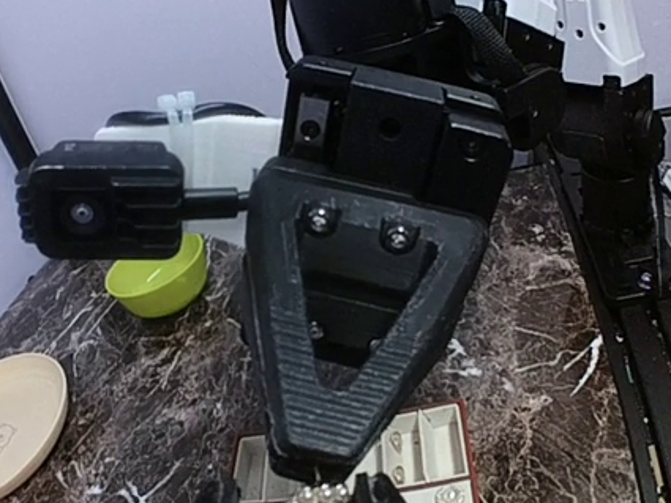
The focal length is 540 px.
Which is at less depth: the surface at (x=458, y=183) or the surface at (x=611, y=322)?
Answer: the surface at (x=458, y=183)
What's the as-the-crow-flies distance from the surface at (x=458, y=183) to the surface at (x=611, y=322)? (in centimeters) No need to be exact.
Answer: about 29cm
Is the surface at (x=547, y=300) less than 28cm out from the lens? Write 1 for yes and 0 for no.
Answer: 0
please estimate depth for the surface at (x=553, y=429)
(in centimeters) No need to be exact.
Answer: about 32cm
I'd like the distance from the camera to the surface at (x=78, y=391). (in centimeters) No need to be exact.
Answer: about 47cm
